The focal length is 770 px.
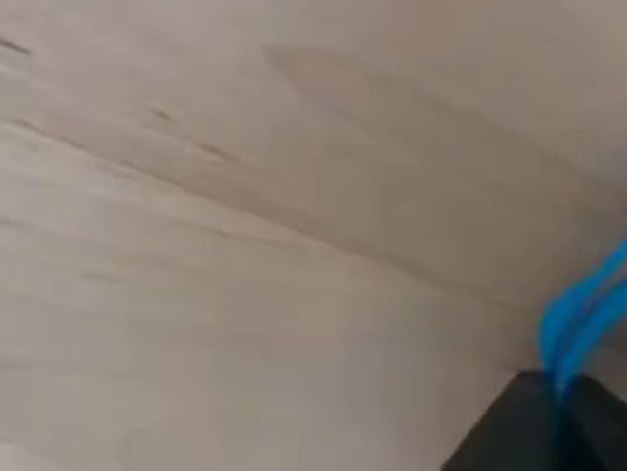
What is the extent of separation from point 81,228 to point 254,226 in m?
0.024

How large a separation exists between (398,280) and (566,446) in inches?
1.39

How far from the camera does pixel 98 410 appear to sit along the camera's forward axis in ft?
0.408

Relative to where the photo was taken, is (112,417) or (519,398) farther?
(112,417)

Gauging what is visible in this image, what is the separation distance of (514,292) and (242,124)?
44mm

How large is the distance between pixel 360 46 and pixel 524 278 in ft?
0.127

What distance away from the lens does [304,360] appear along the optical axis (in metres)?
0.116

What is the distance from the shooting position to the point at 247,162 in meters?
0.111

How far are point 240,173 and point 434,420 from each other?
46 mm

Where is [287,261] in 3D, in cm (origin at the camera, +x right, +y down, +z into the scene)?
(-0.3, 0.4, 11.3)

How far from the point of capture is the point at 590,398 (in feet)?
0.293

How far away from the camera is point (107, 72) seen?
0.366 ft

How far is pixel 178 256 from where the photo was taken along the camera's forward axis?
11.6 cm

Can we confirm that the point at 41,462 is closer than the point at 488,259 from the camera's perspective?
No

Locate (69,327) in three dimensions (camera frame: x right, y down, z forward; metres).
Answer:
(-0.034, 0.014, 0.122)

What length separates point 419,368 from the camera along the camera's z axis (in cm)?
11.3

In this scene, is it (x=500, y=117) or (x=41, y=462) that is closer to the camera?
(x=500, y=117)

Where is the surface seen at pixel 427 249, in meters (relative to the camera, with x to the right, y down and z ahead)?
(0.016, 0.002, 0.109)

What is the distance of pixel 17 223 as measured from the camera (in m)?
0.119

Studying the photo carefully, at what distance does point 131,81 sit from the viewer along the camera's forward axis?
0.365 feet

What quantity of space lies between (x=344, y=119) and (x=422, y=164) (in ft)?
0.040
